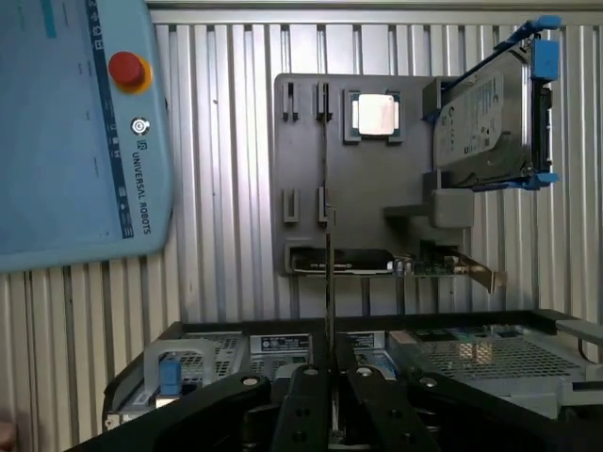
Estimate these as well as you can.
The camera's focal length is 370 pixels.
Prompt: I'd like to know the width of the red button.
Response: Around 2.9cm.

